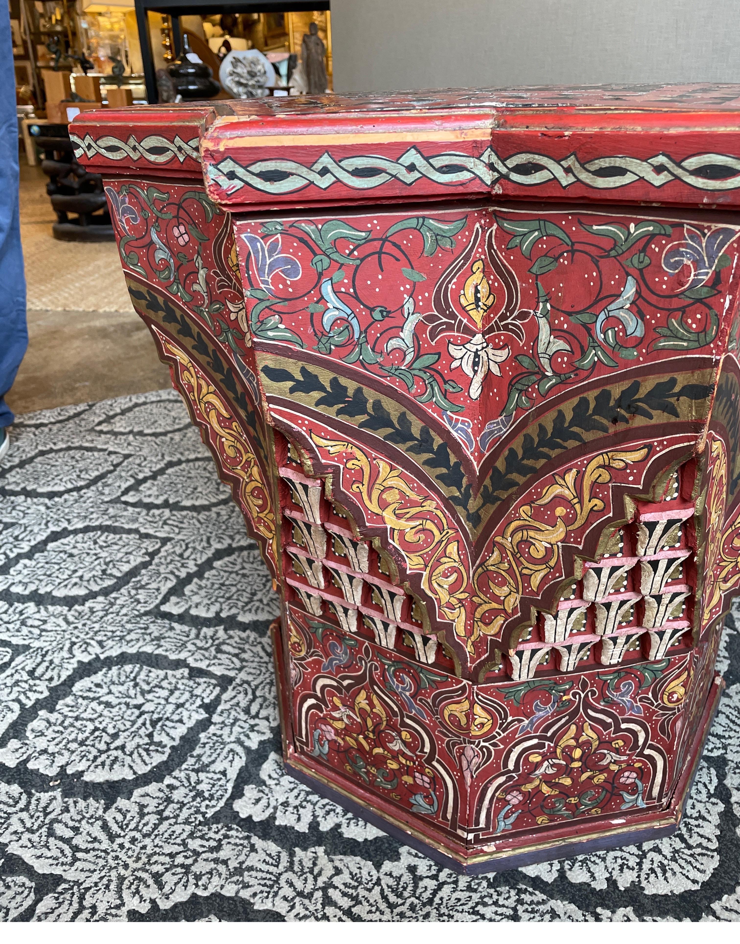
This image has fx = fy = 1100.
**In this image, which is closer: the surface at (542, 39) or the standing statue @ (314, 61)? Format: JSON**
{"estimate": "surface at (542, 39)"}

**In this image, which is closer: the surface at (583, 662) or the surface at (637, 374)? Format: JSON**
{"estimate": "surface at (637, 374)"}

**Say the depth of the surface at (440, 722). Use centimeters. Format: JSON**
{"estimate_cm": 119.3}

